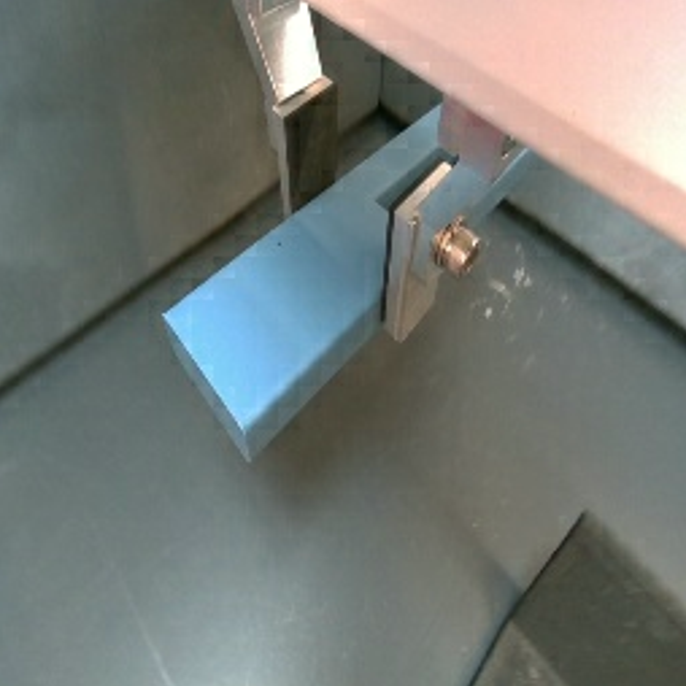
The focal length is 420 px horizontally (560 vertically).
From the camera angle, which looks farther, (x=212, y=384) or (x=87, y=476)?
(x=87, y=476)

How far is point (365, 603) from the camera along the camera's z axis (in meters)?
0.163

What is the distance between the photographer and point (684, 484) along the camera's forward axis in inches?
7.37

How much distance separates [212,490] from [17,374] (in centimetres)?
10.8

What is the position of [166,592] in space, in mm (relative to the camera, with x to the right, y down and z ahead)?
(-69, 74, 163)

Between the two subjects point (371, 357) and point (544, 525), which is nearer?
point (544, 525)

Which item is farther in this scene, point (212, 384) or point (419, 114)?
point (419, 114)

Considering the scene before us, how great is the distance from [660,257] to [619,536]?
11.2 centimetres

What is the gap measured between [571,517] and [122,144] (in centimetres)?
25.1

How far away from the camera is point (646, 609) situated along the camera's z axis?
133 millimetres

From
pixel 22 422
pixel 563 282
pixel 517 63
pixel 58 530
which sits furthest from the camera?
pixel 563 282

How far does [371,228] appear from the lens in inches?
5.53

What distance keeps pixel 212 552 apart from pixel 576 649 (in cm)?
13.6

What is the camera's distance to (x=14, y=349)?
0.196 meters

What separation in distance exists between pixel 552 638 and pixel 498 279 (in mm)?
139

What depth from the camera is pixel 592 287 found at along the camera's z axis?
0.781ft

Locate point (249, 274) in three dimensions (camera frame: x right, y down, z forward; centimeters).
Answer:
(-2.9, -1.6, 12.9)

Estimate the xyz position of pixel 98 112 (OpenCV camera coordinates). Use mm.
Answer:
(-122, -87, 206)

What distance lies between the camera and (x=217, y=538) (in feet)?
0.566

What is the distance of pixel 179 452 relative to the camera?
0.189 m

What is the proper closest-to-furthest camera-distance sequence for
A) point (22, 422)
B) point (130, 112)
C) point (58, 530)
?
point (58, 530)
point (22, 422)
point (130, 112)

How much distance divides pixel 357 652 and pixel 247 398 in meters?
0.093

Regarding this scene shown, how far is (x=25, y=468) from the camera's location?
0.602ft
